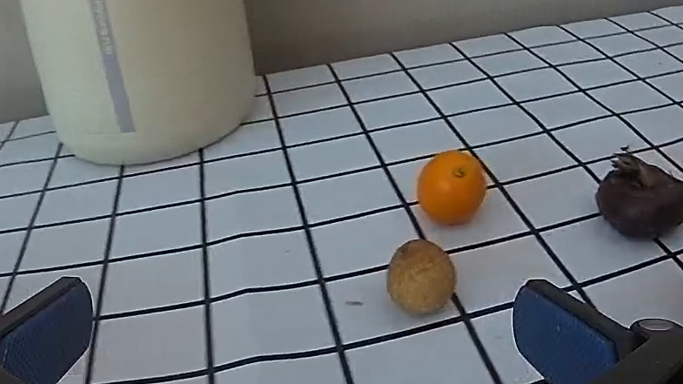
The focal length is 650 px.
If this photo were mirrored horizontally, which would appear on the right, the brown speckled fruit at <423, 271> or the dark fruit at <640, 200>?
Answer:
the brown speckled fruit
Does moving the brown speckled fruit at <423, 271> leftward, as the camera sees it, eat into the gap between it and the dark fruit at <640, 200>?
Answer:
no
